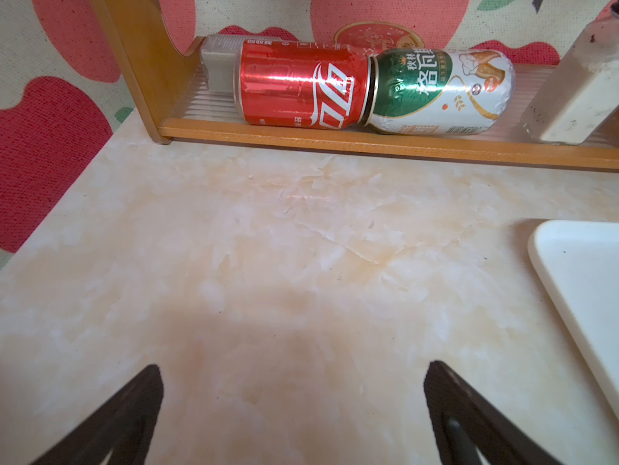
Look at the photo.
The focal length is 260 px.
1. How much further along its pointing direction must the tool tip go to reach the level of the white tray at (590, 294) in cm? Roughly is fine.
8 centimeters.
2. Tell me the sideways offset of the white tray relative to the end effector. In cm, please. Roughly is fine.
20 centimeters right.
